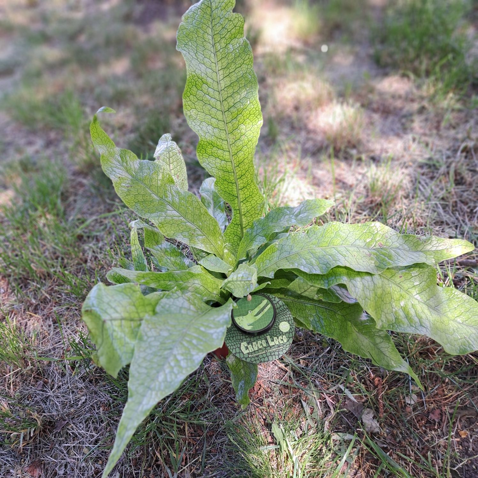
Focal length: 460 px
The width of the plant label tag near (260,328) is 0.075 meters.
